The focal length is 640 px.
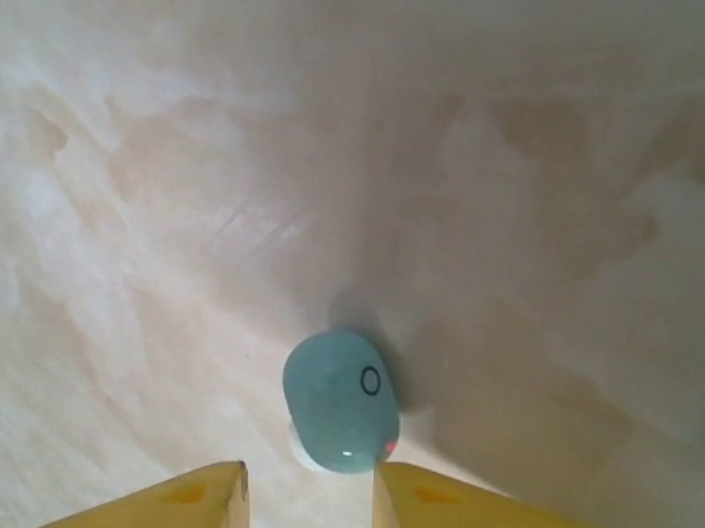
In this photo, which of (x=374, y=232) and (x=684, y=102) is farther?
(x=374, y=232)

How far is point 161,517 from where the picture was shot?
7.2 cm

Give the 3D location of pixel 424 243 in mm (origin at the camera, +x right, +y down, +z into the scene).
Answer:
(9, -3, 85)

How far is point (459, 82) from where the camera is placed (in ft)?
0.240

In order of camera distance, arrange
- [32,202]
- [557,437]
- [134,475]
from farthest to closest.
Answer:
1. [134,475]
2. [32,202]
3. [557,437]

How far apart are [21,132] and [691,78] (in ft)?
0.394

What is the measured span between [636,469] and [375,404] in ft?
0.113

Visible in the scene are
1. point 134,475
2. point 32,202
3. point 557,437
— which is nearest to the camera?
point 557,437

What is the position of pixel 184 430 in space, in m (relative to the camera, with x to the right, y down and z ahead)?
(-0.038, 0.037, 0.140)

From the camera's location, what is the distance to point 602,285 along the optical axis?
74 millimetres

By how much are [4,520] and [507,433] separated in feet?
0.816

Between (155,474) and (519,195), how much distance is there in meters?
0.124

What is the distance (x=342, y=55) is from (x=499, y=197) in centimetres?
2.6

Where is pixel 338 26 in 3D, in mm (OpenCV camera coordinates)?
(-2, -29, 78)

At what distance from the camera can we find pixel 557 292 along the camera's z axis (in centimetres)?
7.8

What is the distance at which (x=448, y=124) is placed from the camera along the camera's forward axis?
76 millimetres

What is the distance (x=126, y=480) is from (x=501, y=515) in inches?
5.01

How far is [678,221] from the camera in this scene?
67mm

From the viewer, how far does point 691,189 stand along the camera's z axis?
0.065 metres

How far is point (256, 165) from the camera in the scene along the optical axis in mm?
95

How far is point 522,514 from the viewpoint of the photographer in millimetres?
75

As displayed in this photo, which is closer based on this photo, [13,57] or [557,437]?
[557,437]
